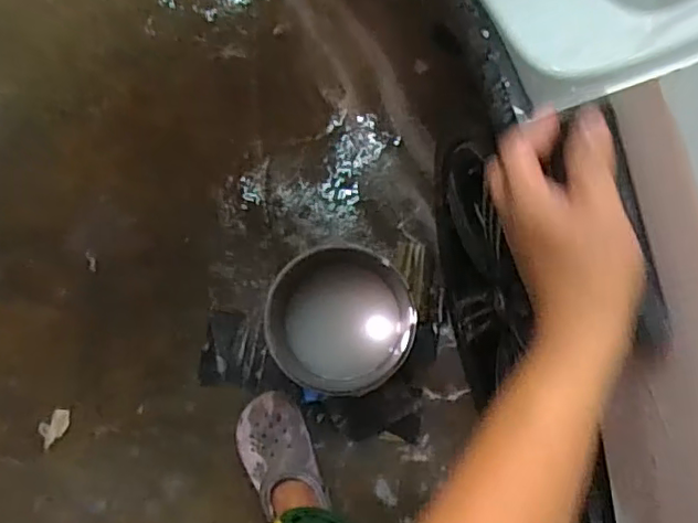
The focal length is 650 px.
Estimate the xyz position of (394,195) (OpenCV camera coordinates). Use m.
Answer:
(0.089, -0.127, 1.250)

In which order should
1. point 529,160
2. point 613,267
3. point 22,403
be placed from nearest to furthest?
point 613,267 < point 529,160 < point 22,403

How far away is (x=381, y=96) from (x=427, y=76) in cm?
11.3

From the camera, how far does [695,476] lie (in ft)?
1.19

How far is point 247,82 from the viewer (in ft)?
4.25

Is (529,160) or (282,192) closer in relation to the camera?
(529,160)

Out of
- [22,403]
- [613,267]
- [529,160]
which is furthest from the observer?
[22,403]

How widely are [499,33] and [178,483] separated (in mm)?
982

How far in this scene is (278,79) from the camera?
50.95 inches

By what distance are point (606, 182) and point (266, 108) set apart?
103.7 centimetres

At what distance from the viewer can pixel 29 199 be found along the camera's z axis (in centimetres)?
125.6

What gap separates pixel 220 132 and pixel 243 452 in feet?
2.00

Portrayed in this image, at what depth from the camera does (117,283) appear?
1269 millimetres

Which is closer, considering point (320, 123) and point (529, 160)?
point (529, 160)

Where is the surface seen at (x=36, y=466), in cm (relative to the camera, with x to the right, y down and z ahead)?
(-56.9, 37.5, 122.8)

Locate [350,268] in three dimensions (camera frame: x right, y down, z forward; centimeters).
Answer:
(0.4, 1.4, 127.1)

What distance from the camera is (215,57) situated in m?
1.29

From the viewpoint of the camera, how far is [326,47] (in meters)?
1.29

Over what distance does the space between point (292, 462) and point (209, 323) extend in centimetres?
30.4

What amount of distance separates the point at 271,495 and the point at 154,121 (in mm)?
734

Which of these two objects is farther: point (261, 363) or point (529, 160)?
point (261, 363)

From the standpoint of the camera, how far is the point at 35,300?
125.1 centimetres

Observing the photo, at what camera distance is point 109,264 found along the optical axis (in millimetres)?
1272
